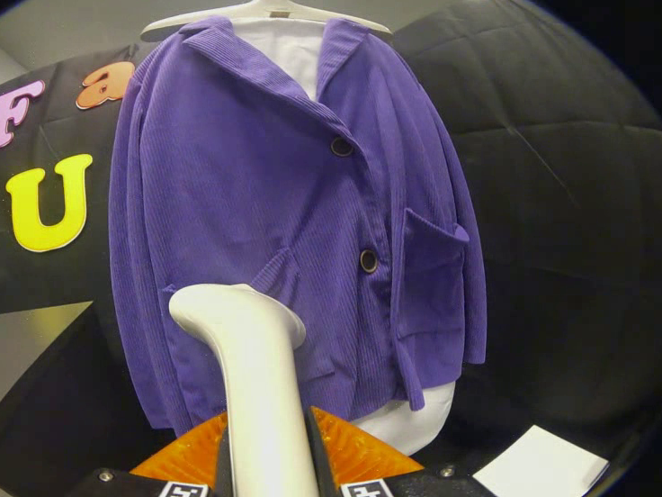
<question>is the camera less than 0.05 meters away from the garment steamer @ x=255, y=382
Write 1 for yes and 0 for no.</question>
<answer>0</answer>
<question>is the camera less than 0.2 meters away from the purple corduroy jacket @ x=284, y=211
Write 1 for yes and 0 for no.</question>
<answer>0</answer>
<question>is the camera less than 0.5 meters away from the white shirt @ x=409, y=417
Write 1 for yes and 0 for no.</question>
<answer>1</answer>
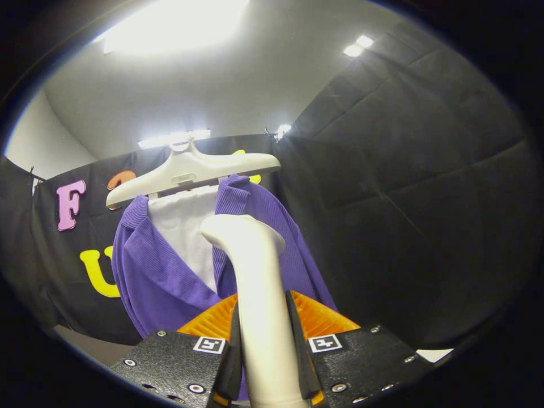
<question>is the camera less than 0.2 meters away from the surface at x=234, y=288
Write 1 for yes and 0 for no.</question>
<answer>0</answer>
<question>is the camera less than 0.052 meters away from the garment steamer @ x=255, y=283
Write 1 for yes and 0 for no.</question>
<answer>0</answer>
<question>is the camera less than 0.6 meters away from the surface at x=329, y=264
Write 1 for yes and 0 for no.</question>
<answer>0</answer>
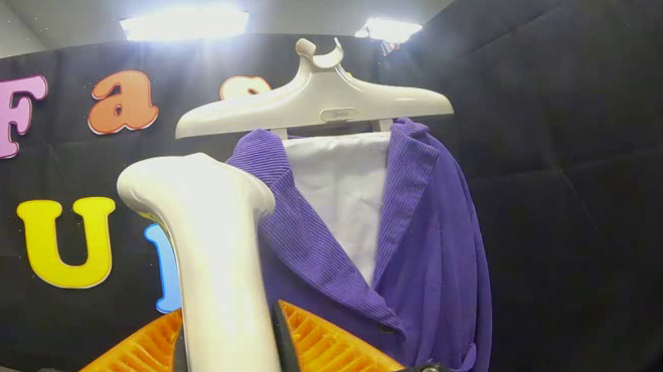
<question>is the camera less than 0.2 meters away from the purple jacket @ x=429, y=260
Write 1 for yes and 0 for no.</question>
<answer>0</answer>
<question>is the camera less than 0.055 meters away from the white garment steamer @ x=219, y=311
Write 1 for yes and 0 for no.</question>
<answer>0</answer>
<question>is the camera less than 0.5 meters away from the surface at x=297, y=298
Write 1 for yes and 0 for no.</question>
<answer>1</answer>
